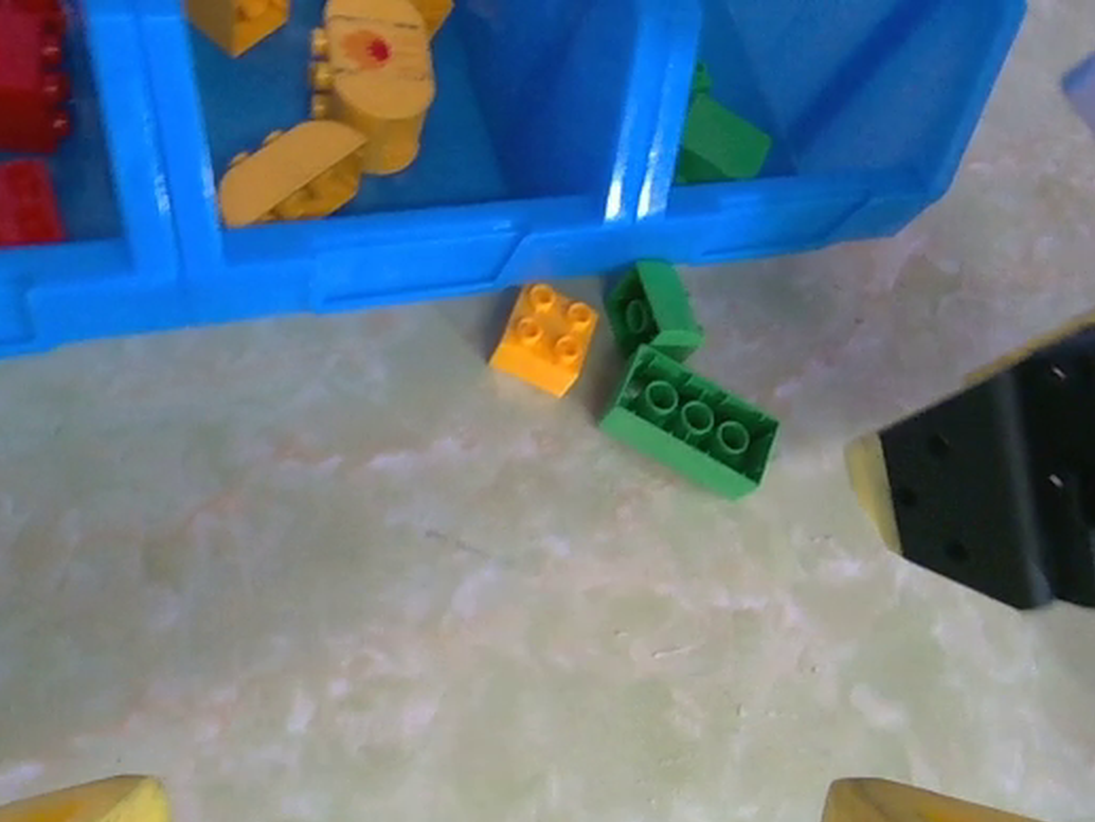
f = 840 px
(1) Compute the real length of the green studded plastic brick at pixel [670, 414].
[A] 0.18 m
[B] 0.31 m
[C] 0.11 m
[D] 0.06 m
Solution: D
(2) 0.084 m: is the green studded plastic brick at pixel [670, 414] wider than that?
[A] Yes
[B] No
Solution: B
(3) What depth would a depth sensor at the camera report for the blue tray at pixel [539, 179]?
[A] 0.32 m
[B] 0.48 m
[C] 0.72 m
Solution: A
